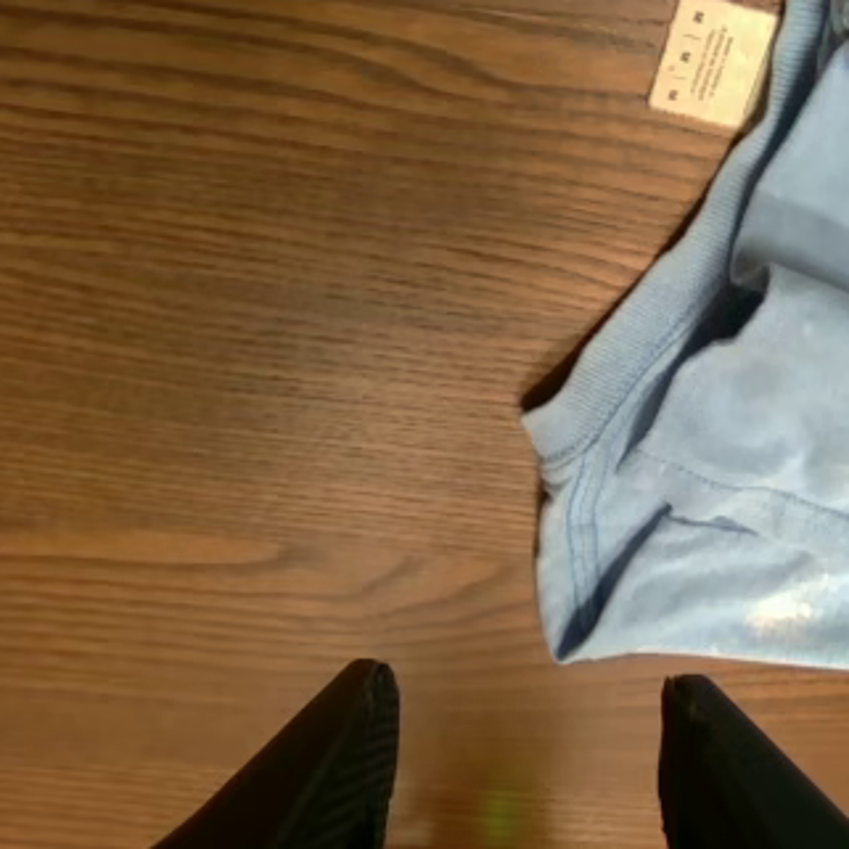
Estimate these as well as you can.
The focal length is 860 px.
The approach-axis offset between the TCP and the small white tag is 0.142 m.
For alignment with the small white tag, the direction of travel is right.
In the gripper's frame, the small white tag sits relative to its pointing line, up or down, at 0.057 m up.
